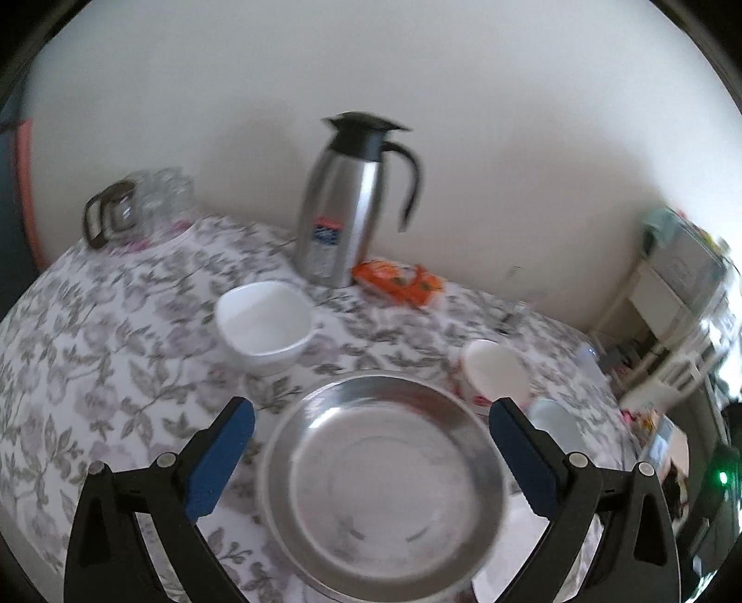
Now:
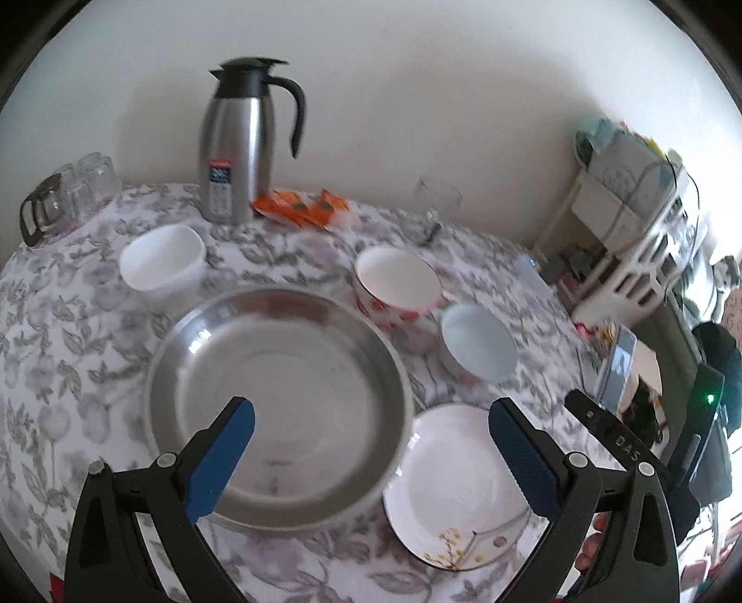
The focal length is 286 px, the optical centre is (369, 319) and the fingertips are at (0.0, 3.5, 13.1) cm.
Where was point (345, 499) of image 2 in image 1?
[436, 584]
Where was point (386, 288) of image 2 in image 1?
[488, 384]
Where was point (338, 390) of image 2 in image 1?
[441, 482]
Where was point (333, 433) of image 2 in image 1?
[431, 520]
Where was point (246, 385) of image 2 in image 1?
[355, 467]
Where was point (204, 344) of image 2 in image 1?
[321, 424]
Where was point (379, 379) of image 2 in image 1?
[482, 477]
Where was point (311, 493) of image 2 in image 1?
[404, 573]
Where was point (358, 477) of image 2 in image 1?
[452, 563]
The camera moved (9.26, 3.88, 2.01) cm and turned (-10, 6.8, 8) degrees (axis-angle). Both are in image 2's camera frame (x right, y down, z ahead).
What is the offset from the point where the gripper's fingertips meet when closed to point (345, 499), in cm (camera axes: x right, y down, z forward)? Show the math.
Match in image 1: (436, 584)
Lens distortion: too large to triangulate
Depth ~ 18.1 cm
Right of the camera ~ -1.8 cm
Down from the camera ~ 13.4 cm
Offset = (right, down, depth) - fingertips = (-1.8, 13.4, 18.1) - (0.0, 3.5, 13.1) = (-1.8, 9.9, 5.0) cm
If I closed now, would that point be between the fingertips? no
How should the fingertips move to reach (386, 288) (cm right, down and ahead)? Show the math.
Match in image 1: (488, 384)
Lens distortion: too large to triangulate
Depth ~ 37.1 cm
Right of the camera = (x - centre x) * depth / focal length = (386 - 369) * 37.1 / 286 = 2.2 cm
Down from the camera = (y - centre y) * depth / focal length = (288 - 319) * 37.1 / 286 = -4.0 cm
Offset = (right, down, depth) - fingertips = (2.2, -4.0, 37.1) - (0.0, 3.5, 13.1) = (2.2, -7.5, 24.0) cm
If I closed now, would that point be between the fingertips? no
